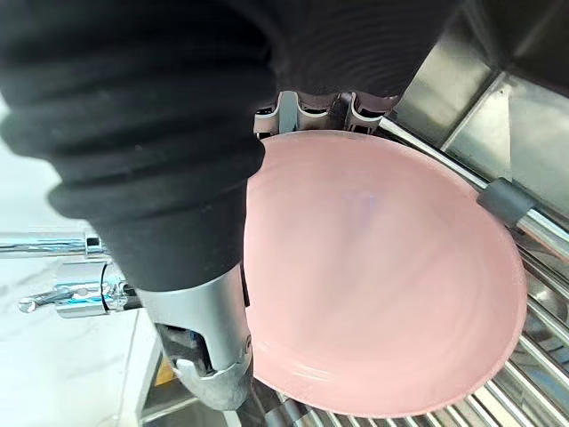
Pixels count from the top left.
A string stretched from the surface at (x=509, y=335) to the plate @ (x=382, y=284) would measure 6.9 centimeters.
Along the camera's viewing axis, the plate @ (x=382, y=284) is 18.6 centimeters out.
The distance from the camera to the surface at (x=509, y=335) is 13.3 centimeters.
